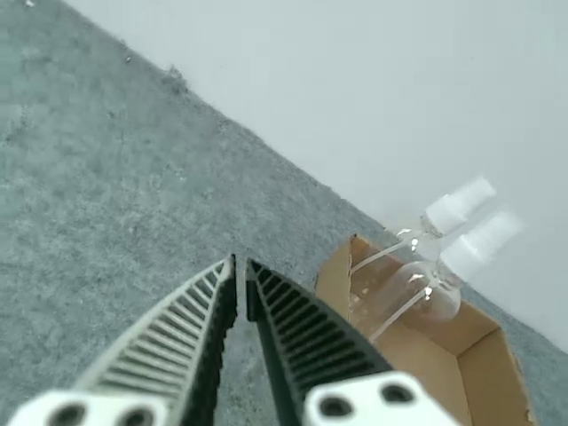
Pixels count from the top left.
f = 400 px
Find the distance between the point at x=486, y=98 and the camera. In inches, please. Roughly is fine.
18 inches.
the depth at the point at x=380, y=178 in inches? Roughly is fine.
Around 21 inches.
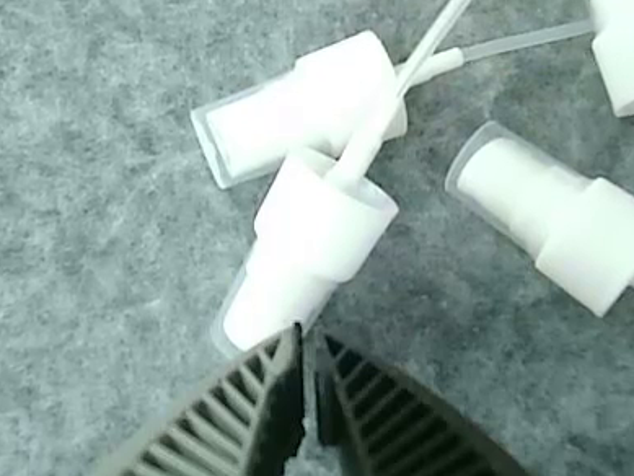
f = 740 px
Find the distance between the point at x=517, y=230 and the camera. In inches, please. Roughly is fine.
5 inches.
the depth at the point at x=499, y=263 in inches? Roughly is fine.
Around 6 inches.
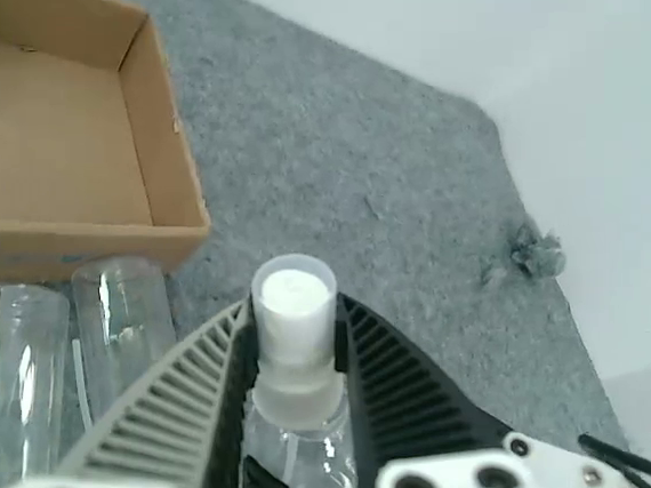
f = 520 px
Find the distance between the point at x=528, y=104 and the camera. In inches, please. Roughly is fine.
34 inches.
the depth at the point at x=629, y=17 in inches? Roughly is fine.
Around 29 inches.
